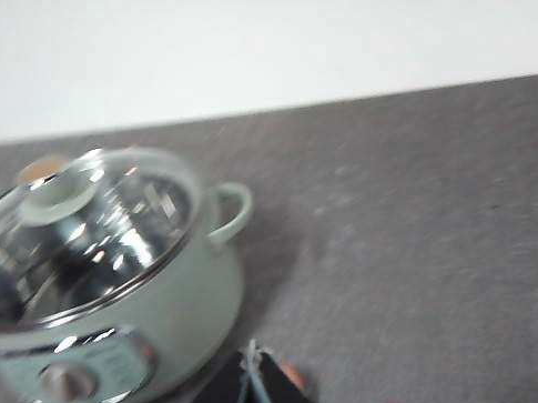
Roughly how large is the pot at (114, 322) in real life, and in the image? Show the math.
True size: about 22.5 cm
Opposite edges: (4, 382), (201, 178)
Size in the image = sqrt((201 - 4)^2 + (382 - 178)^2) = 284 px
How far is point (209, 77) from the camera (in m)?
0.787
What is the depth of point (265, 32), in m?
0.721
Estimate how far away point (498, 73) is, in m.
0.685
